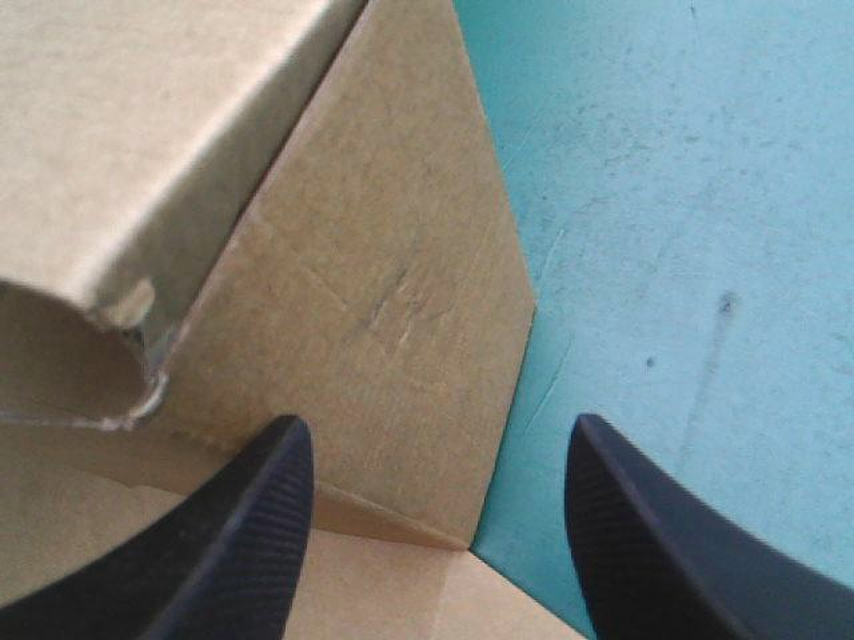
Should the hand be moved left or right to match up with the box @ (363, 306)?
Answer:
left
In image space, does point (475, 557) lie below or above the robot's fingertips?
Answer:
below
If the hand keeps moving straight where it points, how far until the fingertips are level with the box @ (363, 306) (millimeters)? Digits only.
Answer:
25
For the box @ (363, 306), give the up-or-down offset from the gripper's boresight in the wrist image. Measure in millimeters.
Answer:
up by 21
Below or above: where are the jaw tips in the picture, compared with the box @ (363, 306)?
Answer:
below
